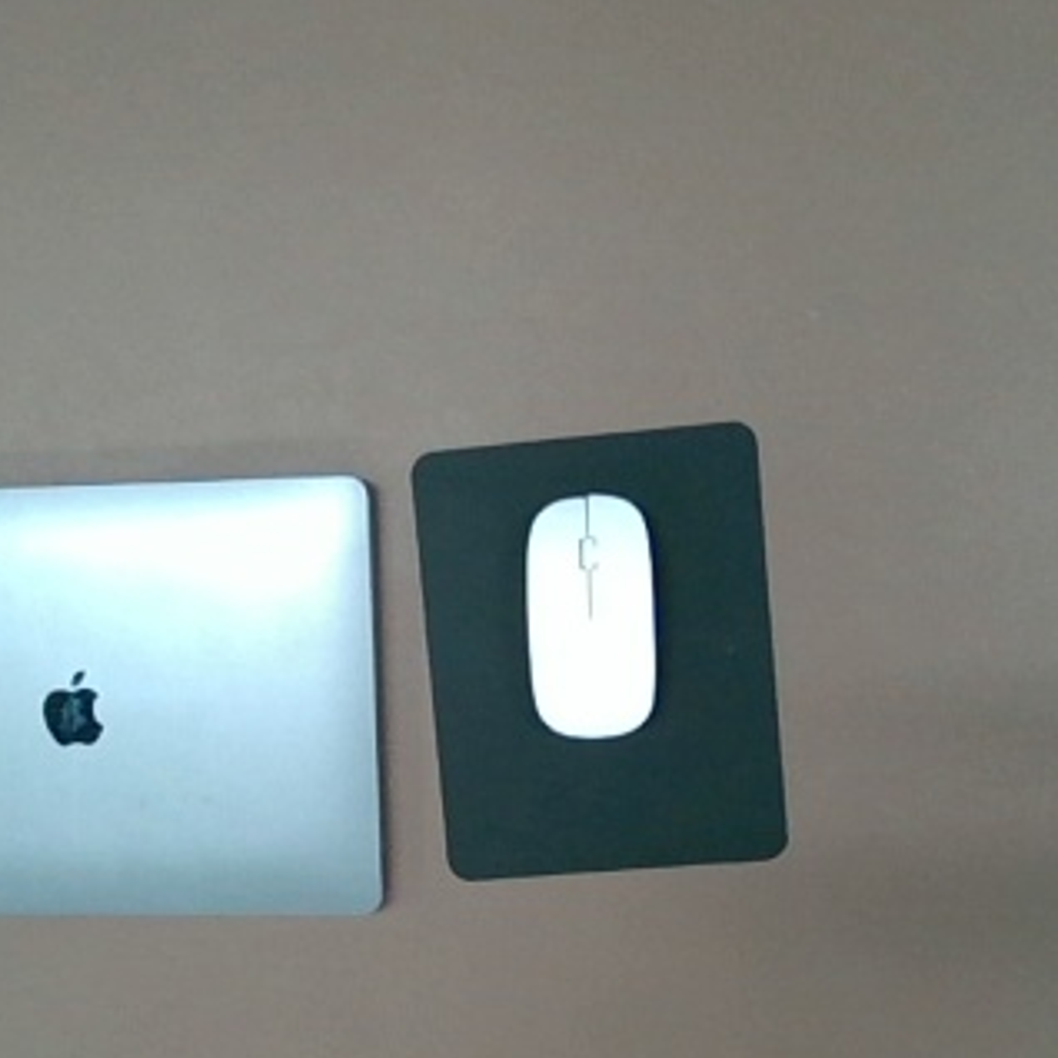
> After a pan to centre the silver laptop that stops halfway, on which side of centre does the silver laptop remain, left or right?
left
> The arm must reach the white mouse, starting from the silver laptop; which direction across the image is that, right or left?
right
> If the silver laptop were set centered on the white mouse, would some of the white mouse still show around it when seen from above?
no
